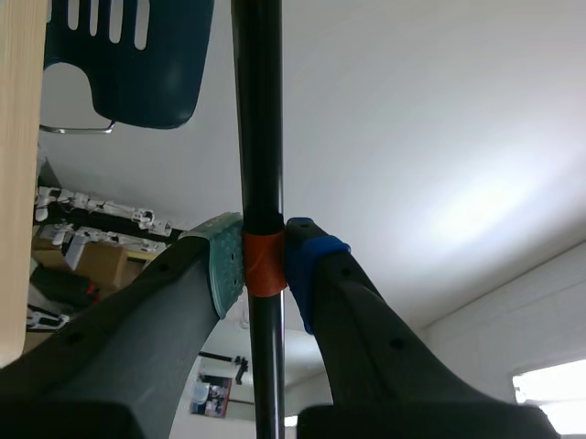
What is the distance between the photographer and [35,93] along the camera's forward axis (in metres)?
0.394

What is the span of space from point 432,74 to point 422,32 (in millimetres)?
138

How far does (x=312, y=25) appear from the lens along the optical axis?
100.8cm

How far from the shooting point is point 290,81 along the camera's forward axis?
1171mm

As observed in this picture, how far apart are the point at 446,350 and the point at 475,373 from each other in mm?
317

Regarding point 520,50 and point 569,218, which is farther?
point 569,218

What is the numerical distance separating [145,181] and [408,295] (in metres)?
1.702

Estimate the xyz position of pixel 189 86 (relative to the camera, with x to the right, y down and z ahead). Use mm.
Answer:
(-256, -306, 831)

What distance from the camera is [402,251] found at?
188.7cm

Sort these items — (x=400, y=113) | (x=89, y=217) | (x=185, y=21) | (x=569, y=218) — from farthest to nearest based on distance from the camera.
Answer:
(x=89, y=217)
(x=569, y=218)
(x=400, y=113)
(x=185, y=21)

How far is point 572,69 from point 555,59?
6.3cm

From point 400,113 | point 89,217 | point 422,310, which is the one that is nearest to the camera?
point 400,113

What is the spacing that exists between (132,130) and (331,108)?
82.0 centimetres

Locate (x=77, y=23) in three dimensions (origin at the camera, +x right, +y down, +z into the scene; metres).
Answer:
(-0.497, -0.436, 0.792)

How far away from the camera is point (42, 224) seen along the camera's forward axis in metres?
1.750

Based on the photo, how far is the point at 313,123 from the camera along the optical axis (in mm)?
1296

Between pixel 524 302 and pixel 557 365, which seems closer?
pixel 557 365

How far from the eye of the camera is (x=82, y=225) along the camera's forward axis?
1.790 meters

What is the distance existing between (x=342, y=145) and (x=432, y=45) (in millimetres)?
468

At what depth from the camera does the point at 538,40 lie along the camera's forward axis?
3.107ft

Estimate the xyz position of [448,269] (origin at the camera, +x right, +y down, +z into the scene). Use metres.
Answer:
(0.820, 0.286, 1.962)

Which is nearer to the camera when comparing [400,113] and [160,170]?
[400,113]

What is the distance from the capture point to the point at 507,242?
1677 mm
